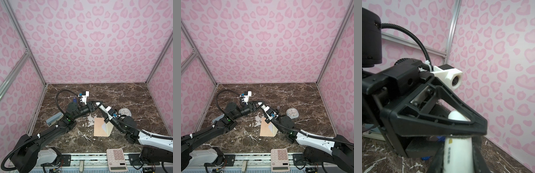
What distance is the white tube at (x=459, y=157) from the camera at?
Approximately 72 mm.
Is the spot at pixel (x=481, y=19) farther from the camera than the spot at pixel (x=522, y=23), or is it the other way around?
The spot at pixel (x=481, y=19).
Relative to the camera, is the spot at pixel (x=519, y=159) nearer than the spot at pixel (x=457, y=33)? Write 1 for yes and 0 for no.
1
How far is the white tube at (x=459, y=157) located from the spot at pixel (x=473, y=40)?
Approximately 732 mm.
